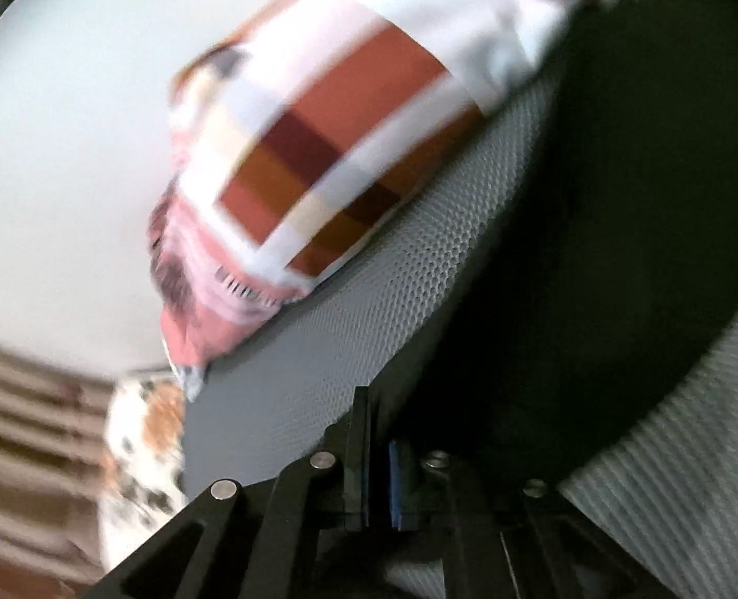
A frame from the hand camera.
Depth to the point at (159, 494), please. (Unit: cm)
50.0 centimetres

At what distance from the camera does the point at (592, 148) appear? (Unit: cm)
11.8 centimetres

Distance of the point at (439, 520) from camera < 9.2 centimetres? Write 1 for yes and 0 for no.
1

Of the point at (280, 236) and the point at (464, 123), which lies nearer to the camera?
the point at (464, 123)

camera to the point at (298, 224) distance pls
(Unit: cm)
20.1 centimetres

